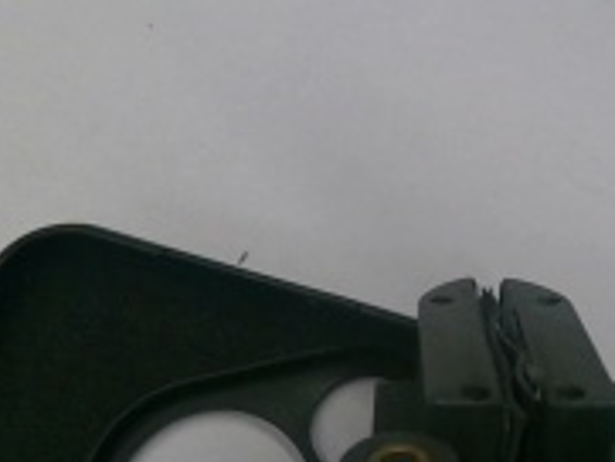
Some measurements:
- Looking at this photo, what's the depth of the spot at pixel x=416, y=395? Tell me briefly.
- 8.0cm or so.
- Looking at this photo, what's the depth of the spot at pixel x=205, y=100? Tell me briefly.
- 14.9cm or so.
- Looking at this photo, what's the depth of the spot at pixel x=96, y=18? Tell me briefly.
- 16.0cm or so.
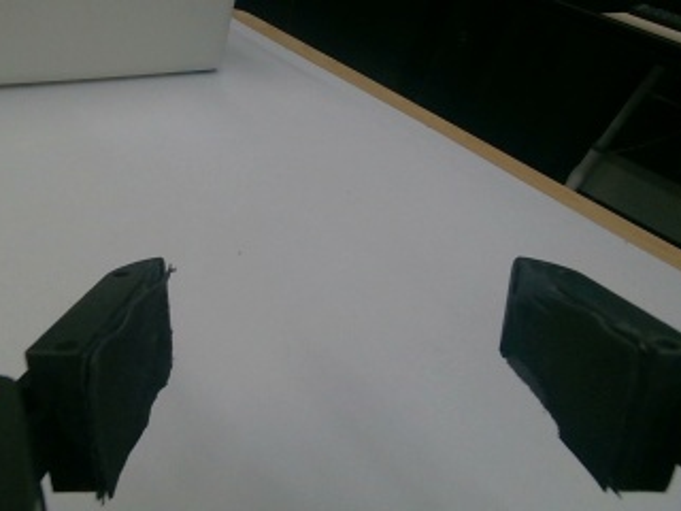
- Looking at this photo, what's the depth of the spot at pixel x=430, y=231? Tell me briefly.
- 32.3cm or so.
- Looking at this photo, what's the depth of the spot at pixel x=198, y=286? Tell me briefly.
- 22.1cm or so.
- Looking at this photo, what's the depth of the spot at pixel x=350, y=418? Tell me briefly.
- 19.4cm or so.
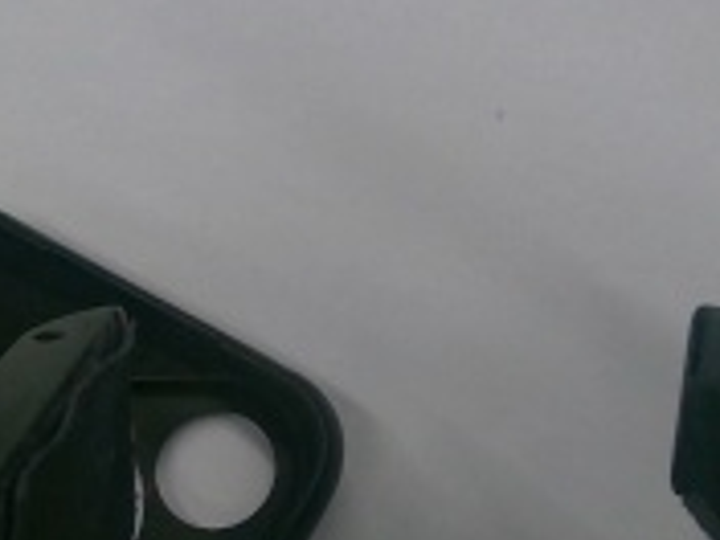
- Looking at this photo, what's the depth of the spot at pixel x=124, y=382? Tell me briefly.
- 9.1cm or so.
- Looking at this photo, what's the depth of the spot at pixel x=14, y=394? Tell me briefly.
- 7.6cm or so.
- Looking at this photo, what's the depth of the spot at pixel x=619, y=10? Tell me briefly.
- 16.8cm or so.
